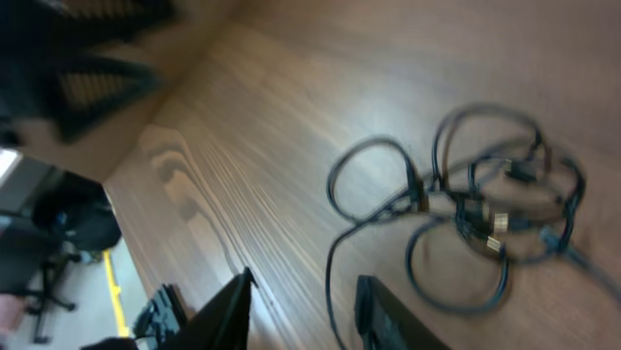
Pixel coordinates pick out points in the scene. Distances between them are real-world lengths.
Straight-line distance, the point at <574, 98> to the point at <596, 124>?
~3.6 cm.
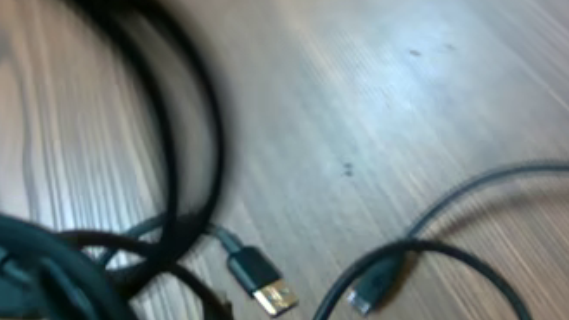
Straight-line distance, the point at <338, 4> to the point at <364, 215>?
~15.7 cm.
